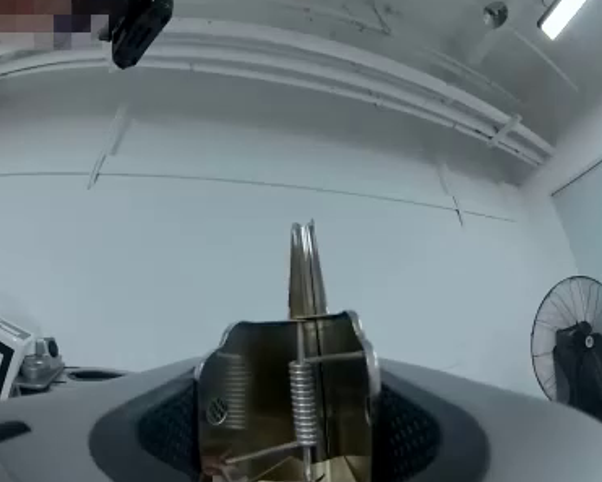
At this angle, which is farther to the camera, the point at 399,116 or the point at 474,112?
the point at 399,116

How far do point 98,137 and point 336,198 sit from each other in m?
1.552

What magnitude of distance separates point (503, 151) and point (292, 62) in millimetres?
2677

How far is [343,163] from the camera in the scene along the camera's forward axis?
1.602m

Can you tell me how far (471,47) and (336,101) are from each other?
1533 millimetres

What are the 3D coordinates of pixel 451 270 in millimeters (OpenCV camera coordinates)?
(996, 190, 1483)

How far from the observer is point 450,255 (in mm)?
1531

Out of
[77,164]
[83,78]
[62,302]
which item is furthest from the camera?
[83,78]

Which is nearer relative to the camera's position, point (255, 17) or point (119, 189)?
point (119, 189)

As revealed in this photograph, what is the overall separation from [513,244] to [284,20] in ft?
8.570

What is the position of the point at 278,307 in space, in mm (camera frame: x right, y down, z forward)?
(-103, 308, 1103)

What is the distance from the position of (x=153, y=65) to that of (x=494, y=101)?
2.895 metres

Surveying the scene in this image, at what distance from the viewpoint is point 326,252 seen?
1.288m

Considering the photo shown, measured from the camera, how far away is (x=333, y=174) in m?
1.532

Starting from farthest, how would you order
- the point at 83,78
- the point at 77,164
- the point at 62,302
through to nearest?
the point at 83,78
the point at 77,164
the point at 62,302

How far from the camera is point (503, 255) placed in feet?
5.627

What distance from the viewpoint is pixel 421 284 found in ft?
4.498

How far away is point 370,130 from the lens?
1.849 meters

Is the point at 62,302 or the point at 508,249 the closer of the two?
the point at 62,302

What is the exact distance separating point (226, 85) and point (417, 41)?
5.452 feet

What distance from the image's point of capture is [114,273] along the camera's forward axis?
3.117 ft

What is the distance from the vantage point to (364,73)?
1344 millimetres

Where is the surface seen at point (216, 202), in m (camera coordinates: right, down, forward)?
(-0.442, -0.206, 1.233)
